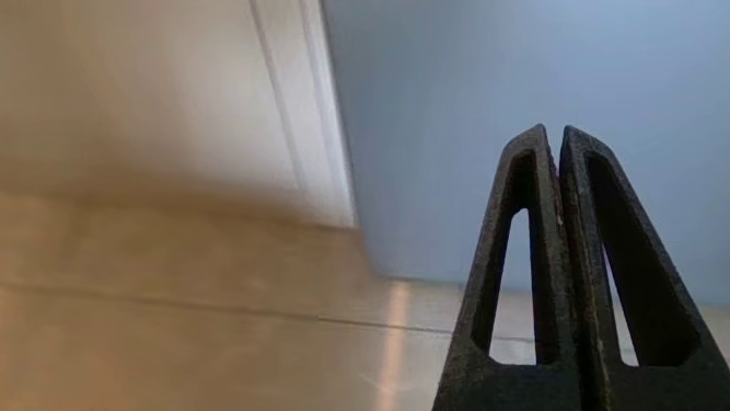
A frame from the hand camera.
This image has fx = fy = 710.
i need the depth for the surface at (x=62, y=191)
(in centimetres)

123.3 cm

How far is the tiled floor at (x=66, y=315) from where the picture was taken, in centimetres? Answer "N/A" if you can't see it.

116.3 cm

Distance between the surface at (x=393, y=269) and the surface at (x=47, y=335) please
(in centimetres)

50.9 cm

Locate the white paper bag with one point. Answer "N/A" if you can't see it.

N/A

